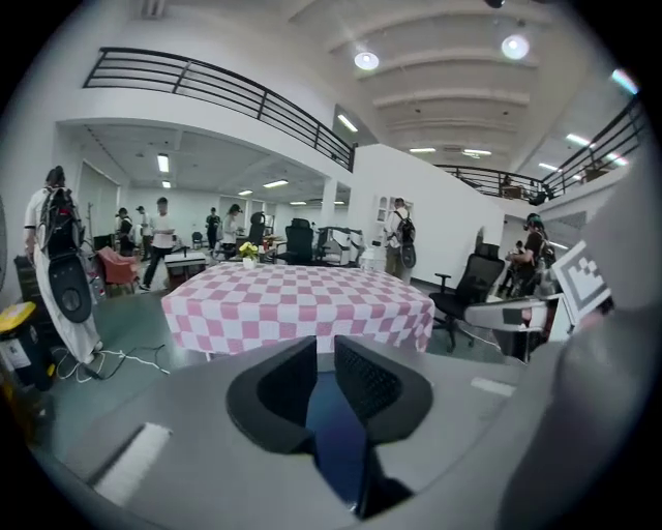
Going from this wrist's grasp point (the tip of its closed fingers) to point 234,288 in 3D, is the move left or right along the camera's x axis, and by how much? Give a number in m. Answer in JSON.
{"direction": "left", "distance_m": 0.395}

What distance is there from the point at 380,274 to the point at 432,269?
2.906m

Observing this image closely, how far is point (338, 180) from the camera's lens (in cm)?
385.8

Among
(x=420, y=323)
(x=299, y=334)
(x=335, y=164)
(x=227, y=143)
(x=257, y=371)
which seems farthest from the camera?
(x=335, y=164)

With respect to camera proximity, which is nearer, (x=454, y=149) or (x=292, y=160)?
(x=292, y=160)

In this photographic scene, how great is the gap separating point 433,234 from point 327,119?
13.059ft

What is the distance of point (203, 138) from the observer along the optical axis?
6.225ft

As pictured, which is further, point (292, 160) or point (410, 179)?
point (410, 179)

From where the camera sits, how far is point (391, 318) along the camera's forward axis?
624 millimetres

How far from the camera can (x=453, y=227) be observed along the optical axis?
287.1cm

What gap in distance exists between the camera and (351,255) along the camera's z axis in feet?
12.835

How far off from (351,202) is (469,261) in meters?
3.365

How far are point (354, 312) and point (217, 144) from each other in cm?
367.4

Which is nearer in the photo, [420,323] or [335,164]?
[420,323]

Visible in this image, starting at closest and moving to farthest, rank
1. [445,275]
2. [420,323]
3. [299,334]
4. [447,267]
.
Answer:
[299,334] < [420,323] < [445,275] < [447,267]

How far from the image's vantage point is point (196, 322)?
0.453m

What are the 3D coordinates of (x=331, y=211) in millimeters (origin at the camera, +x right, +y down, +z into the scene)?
(138, -1315, 3888)

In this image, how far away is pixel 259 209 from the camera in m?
5.670

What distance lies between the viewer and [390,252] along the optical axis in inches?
105.02

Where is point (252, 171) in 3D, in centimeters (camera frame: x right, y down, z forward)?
(-193.2, -241.9, 354.8)

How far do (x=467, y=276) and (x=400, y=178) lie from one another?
2.887 meters

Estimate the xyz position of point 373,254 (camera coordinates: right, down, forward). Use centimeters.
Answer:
(33.8, -6.1, 107.1)

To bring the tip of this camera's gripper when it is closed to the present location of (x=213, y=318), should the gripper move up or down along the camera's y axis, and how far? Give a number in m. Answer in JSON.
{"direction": "down", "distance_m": 0.144}

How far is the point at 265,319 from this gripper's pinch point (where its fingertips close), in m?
0.474

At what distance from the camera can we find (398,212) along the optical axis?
7.966ft

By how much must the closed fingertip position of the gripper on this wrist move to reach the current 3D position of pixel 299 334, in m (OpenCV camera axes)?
(-0.107, 0.216, 0.435)

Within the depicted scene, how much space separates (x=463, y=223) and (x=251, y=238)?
13.514 ft
